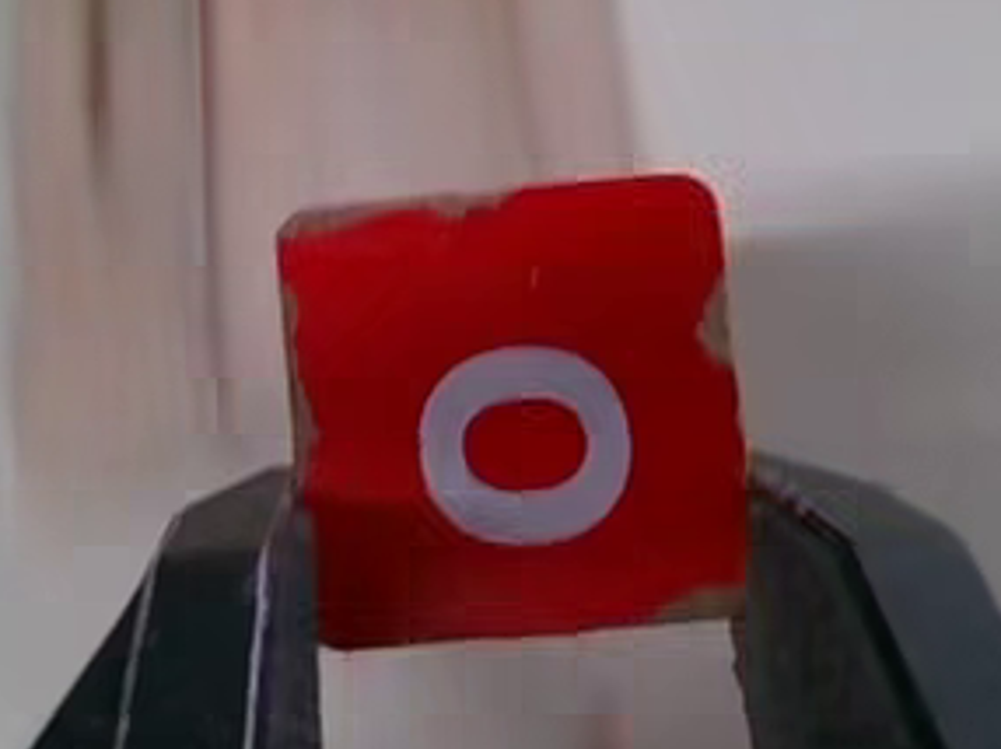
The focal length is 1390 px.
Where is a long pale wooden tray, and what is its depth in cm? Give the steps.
Location: (243, 57)
Edges: (26, 38), (614, 38)
Size in pixels = 614 - 26 = 588 px
Real size ≈ 6.6 cm
Distance from the camera = focal length * real size / size in pixels = 1390 * 6.6 / 588 = 15.6 cm
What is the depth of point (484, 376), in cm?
9.7
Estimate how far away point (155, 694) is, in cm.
6.9
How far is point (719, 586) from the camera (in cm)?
9.4
